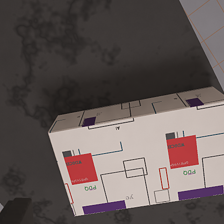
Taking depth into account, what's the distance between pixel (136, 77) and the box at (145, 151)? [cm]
roughly 6.7 centimetres
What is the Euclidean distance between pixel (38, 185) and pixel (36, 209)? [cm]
roughly 3.2 centimetres
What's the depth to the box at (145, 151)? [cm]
roughly 21.5 centimetres
